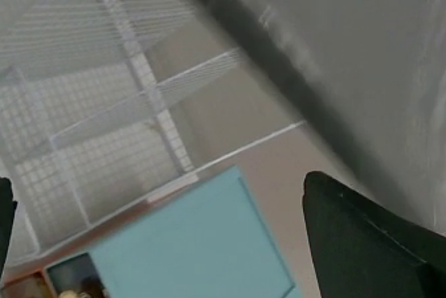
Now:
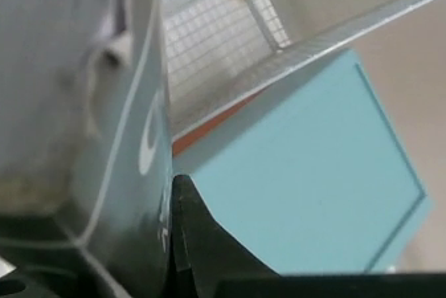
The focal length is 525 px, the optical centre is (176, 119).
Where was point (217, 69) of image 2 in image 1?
[133, 183]
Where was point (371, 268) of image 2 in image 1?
out of view
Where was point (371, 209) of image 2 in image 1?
[250, 290]
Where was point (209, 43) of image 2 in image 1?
[127, 161]
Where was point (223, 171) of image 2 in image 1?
[132, 240]
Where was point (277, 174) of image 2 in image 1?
[174, 249]
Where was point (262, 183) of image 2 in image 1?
[162, 254]
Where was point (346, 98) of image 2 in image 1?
[230, 201]
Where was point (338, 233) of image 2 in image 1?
out of view
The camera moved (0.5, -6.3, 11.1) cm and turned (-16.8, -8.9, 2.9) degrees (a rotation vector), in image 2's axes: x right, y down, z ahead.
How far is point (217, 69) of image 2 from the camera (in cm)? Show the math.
Match in image 1: (133, 183)
Lens distortion: small
Corrected for the turn = (133, 183) rotated by (16.8, 8.9, -2.9) degrees = (215, 28)
Disparity in y = 28 - 69 = -41 px
Pixels from centre = 28 - 119 = -91 px
Depth = (focal length * move down - pixels from centre * move ahead) / disparity = (525 * (-6.3) - (-91) * 11.1) / (-41) = (-3307.5 - (-1010.1)) / (-41) = -2297.4 / (-41) = 56.0 cm
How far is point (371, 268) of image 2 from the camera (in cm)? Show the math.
Match in image 1: out of view, so can't triangulate
Depth by eye ~ 40.2 cm
